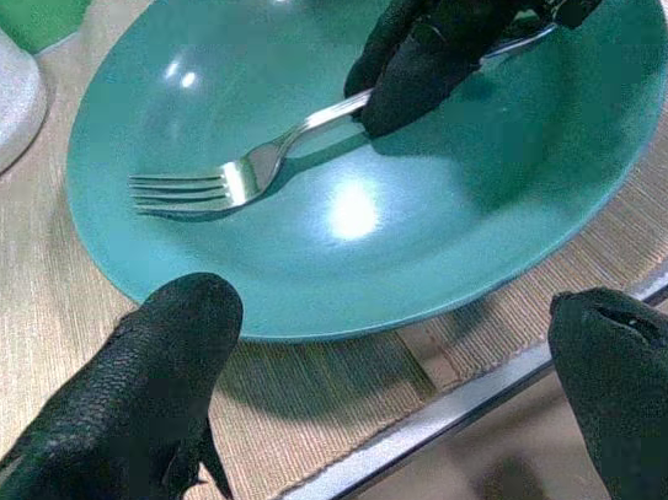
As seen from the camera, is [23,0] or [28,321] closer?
[28,321]

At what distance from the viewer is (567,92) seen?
16.9cm

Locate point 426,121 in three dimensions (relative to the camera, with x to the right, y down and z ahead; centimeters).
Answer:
(3.5, -4.9, 19.2)

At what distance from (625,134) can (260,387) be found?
0.448 ft

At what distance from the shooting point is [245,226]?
19.2cm

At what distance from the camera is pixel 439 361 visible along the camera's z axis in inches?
5.93

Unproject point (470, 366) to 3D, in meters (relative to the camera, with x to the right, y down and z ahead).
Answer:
(0.041, 0.035, 0.148)

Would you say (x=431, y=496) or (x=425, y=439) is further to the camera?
(x=431, y=496)

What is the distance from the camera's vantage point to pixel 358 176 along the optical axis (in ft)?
0.622

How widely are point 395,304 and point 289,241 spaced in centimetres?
5.9

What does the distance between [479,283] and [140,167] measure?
0.149 metres

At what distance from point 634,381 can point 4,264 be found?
9.98 inches

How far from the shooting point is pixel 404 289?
143 mm

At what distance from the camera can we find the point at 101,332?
197 mm

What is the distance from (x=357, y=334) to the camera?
0.129 metres

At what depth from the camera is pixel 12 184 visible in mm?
262

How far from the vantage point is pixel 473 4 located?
151mm

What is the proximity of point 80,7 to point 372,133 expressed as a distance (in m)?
0.235

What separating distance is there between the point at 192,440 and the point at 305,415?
8.3 cm

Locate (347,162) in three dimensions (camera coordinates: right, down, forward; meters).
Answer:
(0.005, -0.034, 0.194)

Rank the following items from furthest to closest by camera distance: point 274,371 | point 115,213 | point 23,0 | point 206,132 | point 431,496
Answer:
point 431,496, point 23,0, point 206,132, point 115,213, point 274,371

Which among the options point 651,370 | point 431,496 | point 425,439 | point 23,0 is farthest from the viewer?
point 431,496

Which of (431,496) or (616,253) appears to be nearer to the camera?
(616,253)
